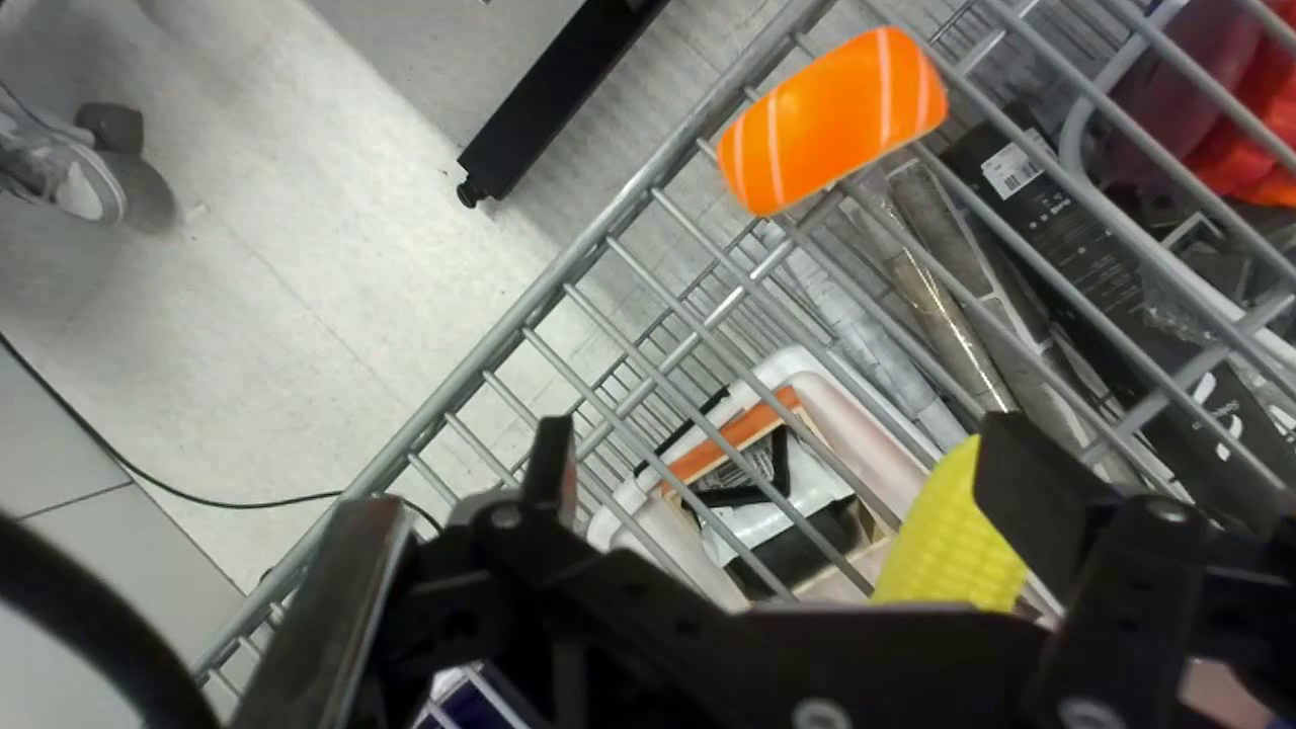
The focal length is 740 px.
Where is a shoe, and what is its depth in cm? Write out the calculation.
Location: (56, 173)
Opposite edges: (37, 203), (75, 128)
Size in pixels = √((75 - 37)² + (203 - 128)²) = 84 px
Real size ≈ 10.6 cm
Distance = focal length × real size / size in pixels = 740 × 10.6 / 84 = 93.4 cm
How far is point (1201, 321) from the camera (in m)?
0.583
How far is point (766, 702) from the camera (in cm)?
7.2
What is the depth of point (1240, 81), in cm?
51.6
